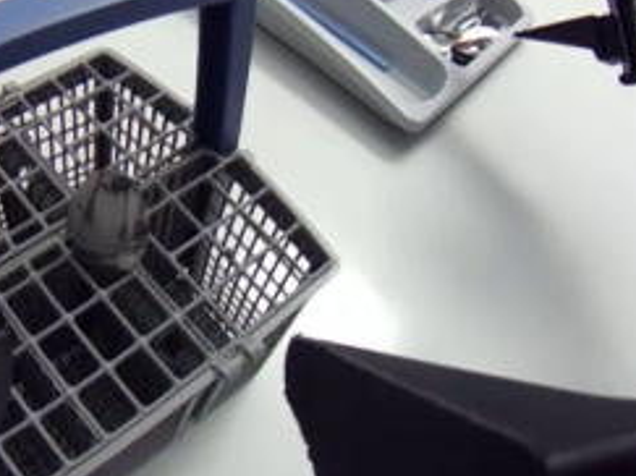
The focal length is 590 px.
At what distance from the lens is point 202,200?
9.24 inches

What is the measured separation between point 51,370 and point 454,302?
274 mm

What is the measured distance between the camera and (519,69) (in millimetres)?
564

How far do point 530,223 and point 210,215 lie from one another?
297 millimetres

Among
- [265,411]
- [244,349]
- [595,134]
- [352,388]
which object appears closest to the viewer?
[352,388]

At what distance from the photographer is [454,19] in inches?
21.89

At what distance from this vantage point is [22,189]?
0.20 meters

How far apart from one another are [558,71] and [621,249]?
0.22 meters

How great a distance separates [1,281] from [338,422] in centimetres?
14.3

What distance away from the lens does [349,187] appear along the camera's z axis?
409 mm

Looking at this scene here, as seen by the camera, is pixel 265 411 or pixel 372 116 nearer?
pixel 265 411

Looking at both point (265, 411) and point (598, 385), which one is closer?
point (265, 411)

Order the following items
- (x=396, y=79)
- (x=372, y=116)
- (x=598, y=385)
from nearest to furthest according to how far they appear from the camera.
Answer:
1. (x=598, y=385)
2. (x=372, y=116)
3. (x=396, y=79)

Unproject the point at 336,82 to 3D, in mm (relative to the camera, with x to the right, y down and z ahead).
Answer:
(17, -121, 458)

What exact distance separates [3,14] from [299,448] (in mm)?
257

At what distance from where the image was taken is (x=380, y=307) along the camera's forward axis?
36.5 cm

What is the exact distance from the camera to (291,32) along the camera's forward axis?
451 mm

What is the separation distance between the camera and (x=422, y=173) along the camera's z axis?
436 millimetres

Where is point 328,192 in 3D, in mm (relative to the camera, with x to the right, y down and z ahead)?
(7, -30, 400)

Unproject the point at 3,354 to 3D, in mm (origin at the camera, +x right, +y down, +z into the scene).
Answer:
(-53, 21, 91)

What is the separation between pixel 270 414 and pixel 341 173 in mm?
178

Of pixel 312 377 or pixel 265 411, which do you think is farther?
pixel 265 411

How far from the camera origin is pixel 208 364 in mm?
184
